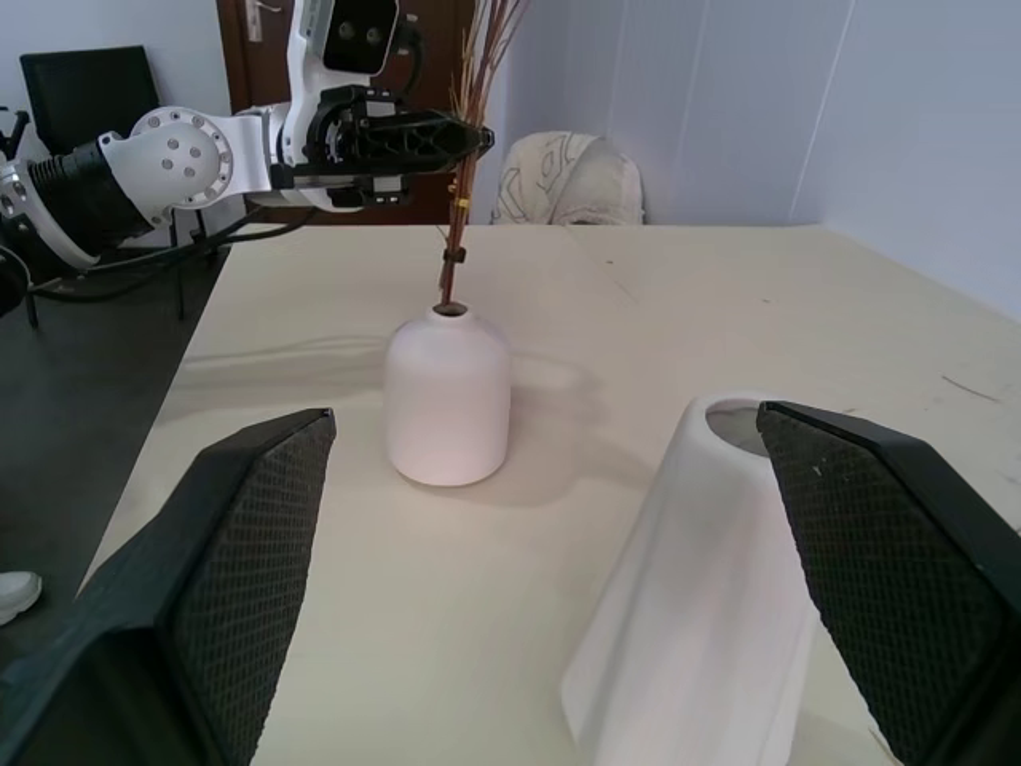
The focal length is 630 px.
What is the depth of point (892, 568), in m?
0.070
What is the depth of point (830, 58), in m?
0.841
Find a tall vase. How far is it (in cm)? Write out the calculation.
Position in the image: (449, 358)
Endpoints: (447, 305), (447, 485)
Size in the image = 485 - 305 = 180 px
True size ≈ 10.2 cm
Distance = focal length · true size / size in the image = 630 · 10.2 / 180 = 35.7 cm
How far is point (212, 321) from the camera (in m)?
0.526
